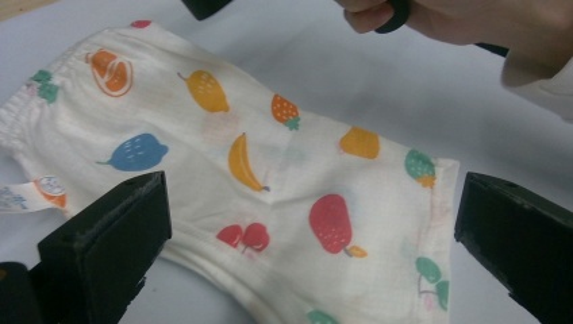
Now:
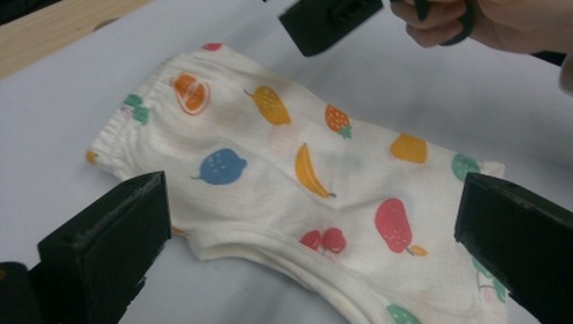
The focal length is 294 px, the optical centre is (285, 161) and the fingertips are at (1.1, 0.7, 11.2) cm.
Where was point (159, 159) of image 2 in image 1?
[60, 140]
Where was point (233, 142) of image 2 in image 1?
[157, 127]
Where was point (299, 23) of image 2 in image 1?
out of view
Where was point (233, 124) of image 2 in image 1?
[160, 109]
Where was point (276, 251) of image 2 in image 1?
[188, 247]
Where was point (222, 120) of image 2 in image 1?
[147, 104]
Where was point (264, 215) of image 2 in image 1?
[176, 206]
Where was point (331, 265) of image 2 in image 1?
[251, 264]
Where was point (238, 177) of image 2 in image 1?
[155, 164]
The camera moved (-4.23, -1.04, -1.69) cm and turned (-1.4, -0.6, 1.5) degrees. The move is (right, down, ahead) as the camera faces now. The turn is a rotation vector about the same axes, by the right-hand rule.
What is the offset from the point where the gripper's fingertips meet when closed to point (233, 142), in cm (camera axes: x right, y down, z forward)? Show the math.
Match in image 1: (157, 127)
Lens distortion: small
Without the rotation = (157, 127) rotated by (1.4, 0.6, -1.5) degrees = (159, 123)
Parallax in x = 159 - 233 = -74 px
Pixels from centre = 159 - 285 = -126 px
Depth = (focal length × move right - pixels from centre × move ahead) / parallax = (294 × (-4.23) - (-126) × (-1.69)) / (-74) = (-1243.62 - 212.94) / (-74) = -1456.56 / (-74) = 19.7 cm
Right of the camera = (x - centre x) × depth / focal length = (233 - 285) × 19.7 / 294 = -3.5 cm
Down from the camera = (y - centre y) × depth / focal length = (142 - 161) × 19.7 / 294 = -1.3 cm
Offset = (right, down, depth) - fingertips = (-3.5, -1.3, 19.7) - (1.1, 0.7, 11.2) = (-4.6, -2.0, 8.5) cm
Between the fingers? no
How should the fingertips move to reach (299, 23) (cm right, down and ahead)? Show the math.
Match in image 1: out of view, so can't triangulate
Estimated depth ≈ 13.9 cm
Right of the camera = (x - centre x) × depth / focal length = (299 - 285) × 13.9 / 294 = 0.7 cm
Down from the camera = (y - centre y) × depth / focal length = (23 - 161) × 13.9 / 294 = -6.5 cm
Offset = (right, down, depth) - fingertips = (0.7, -6.5, 13.9) - (1.1, 0.7, 11.2) = (-0.4, -7.2, 2.7) cm
Between the fingers? no
